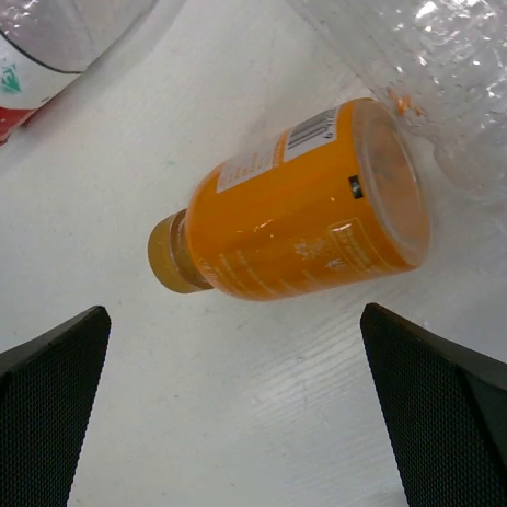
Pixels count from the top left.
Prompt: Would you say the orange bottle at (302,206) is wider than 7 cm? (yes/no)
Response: No.

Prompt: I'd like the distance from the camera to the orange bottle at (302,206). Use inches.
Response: 5.3 in or so.

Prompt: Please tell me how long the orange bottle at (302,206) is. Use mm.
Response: Roughly 104 mm.

